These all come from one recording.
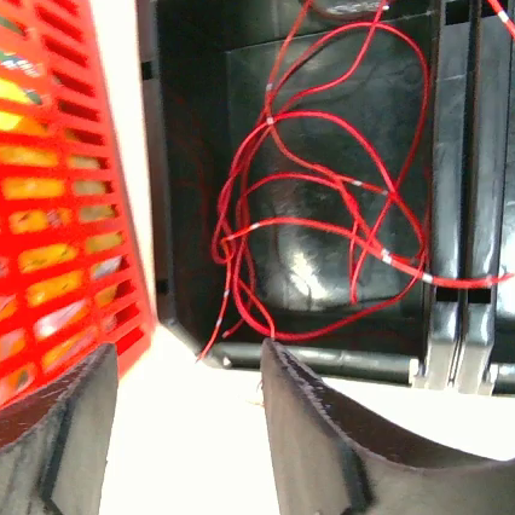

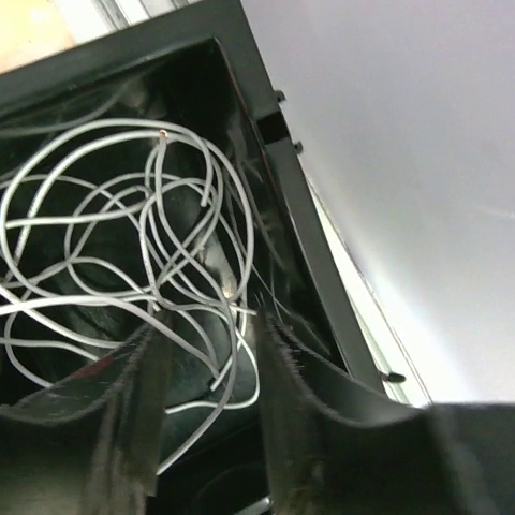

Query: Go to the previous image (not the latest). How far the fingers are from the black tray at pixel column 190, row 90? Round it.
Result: around 13 cm
